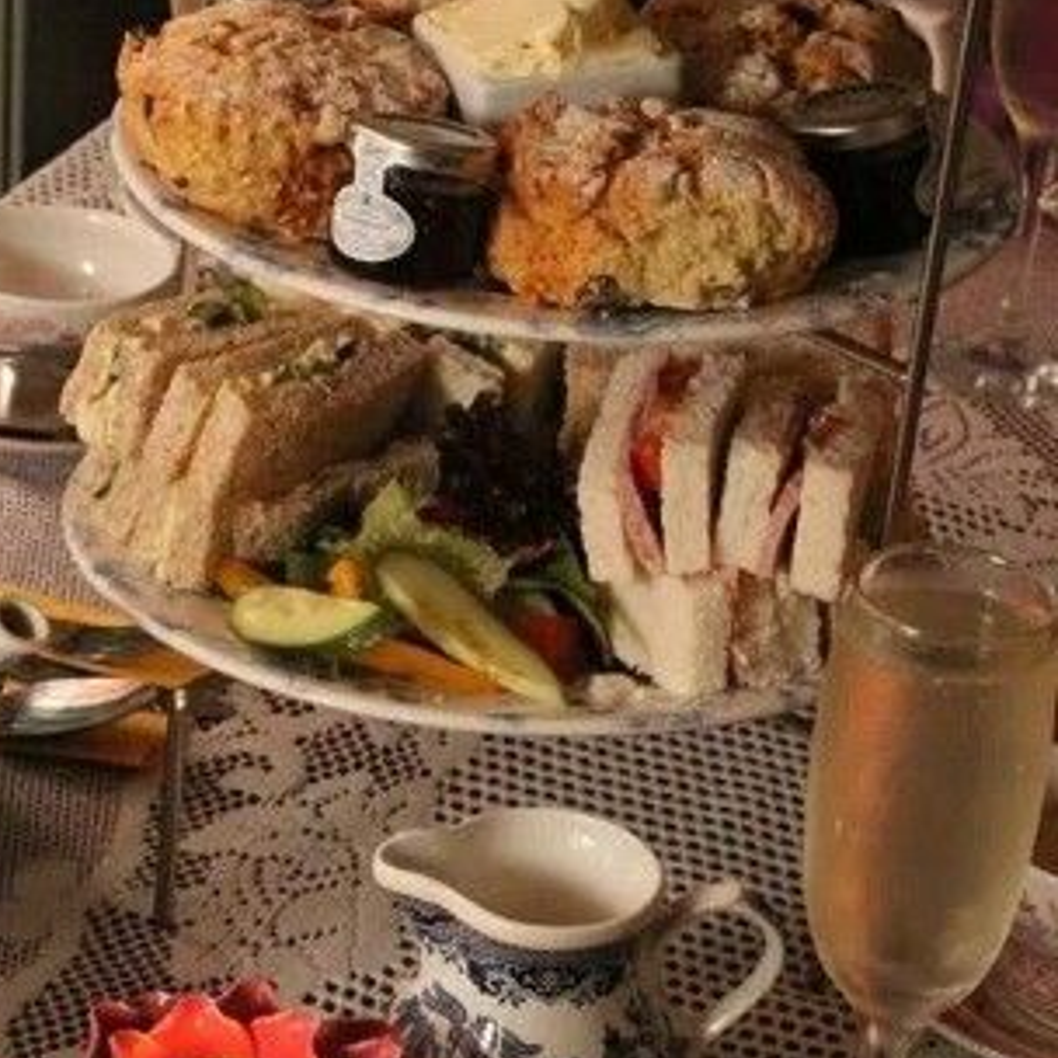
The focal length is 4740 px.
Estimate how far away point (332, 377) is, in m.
1.230
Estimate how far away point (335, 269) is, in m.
1.164
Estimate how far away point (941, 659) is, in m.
1.004
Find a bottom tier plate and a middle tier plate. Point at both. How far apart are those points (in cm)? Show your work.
Bottom tier plate: at (388, 694), depth ≈ 116.3 cm
Middle tier plate: at (586, 325), depth ≈ 114.5 cm
Gap in the image plane ≈ 10.2 cm
Depth gap = 116.3 - 114.5 = 1.8 cm
Straight-line distance = √(gap in the image plane² + depth gap²) = √(10.2² + 1.8²) = 10.4 cm
